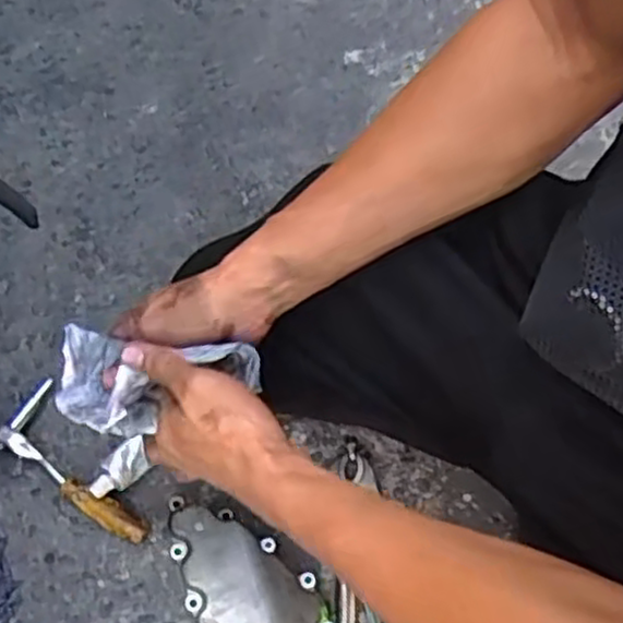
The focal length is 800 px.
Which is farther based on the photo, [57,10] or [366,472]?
[57,10]

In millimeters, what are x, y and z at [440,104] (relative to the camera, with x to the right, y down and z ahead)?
(71, -117, 467)

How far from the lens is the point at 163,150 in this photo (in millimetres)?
902

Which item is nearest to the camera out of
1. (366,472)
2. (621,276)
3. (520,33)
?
(621,276)

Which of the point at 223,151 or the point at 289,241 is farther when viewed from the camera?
the point at 223,151

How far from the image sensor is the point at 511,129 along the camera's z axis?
1.526ft

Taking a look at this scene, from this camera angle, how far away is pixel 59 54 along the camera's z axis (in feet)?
3.149

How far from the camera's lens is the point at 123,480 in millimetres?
695

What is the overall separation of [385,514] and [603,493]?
11.0cm

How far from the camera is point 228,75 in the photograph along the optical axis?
0.962 meters

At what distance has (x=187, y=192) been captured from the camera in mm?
876

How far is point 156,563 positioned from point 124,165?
0.444 meters

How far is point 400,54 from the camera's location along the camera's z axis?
38.71 inches

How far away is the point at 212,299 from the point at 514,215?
202mm

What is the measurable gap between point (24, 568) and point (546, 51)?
57.9 cm

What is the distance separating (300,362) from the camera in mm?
559

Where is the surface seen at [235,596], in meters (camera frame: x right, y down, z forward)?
(-0.063, 0.231, 0.634)

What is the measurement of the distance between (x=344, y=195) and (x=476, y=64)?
105 mm

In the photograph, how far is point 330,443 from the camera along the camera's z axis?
0.753m

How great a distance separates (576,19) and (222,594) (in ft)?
1.570

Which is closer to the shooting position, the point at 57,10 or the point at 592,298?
the point at 592,298

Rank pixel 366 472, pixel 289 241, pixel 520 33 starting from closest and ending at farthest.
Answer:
pixel 520 33 → pixel 289 241 → pixel 366 472

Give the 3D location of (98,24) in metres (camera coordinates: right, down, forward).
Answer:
(-0.269, -0.358, 0.986)
